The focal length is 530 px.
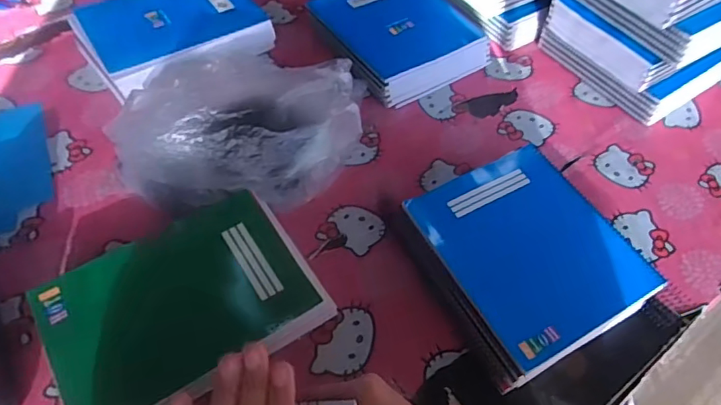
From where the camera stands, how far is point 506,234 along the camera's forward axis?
622mm

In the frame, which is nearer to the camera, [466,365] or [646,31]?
[466,365]

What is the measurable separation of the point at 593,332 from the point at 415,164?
360 millimetres

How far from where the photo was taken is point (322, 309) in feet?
2.126

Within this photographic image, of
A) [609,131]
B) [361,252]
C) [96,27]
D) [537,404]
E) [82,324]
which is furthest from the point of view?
[96,27]

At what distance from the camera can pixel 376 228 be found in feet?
2.357

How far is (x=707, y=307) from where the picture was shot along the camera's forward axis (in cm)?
60.3

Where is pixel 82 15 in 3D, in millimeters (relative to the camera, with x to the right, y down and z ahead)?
(-436, -304, 967)

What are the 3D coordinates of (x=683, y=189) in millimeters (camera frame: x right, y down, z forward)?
(472, -19, 708)

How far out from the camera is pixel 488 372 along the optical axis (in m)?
0.573

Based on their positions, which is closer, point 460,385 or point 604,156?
point 460,385

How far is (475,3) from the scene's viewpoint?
0.927 metres

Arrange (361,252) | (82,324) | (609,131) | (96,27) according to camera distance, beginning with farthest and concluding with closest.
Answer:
(96,27) → (609,131) → (361,252) → (82,324)

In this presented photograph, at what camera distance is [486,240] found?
618 mm

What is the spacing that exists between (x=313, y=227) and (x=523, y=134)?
351 millimetres

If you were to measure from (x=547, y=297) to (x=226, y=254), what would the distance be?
1.211ft

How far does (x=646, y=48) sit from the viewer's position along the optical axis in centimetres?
73.3

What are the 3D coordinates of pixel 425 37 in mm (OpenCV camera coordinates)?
(114, -277, 889)

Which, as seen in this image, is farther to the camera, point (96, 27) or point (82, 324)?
point (96, 27)

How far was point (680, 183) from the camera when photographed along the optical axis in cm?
71.6

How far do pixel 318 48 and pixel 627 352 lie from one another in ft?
2.352

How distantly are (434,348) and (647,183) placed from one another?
0.404m

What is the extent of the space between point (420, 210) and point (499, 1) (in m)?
0.452
